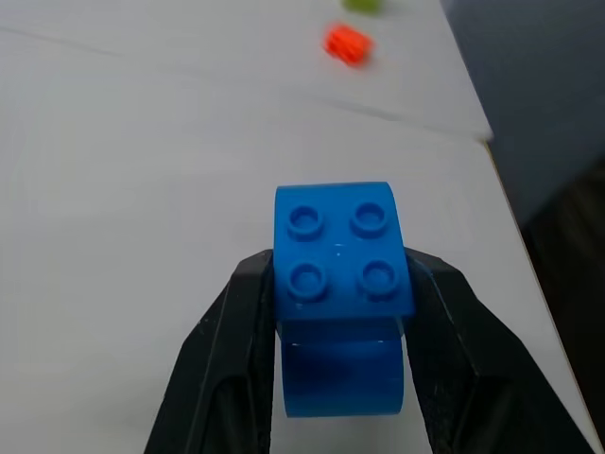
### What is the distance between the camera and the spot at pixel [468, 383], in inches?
2.3

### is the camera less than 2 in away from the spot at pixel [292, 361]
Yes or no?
No

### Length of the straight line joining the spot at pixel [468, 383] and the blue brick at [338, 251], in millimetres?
37

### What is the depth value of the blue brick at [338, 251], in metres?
0.086

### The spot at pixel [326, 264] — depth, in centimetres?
8.5

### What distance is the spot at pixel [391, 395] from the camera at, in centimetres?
8.7

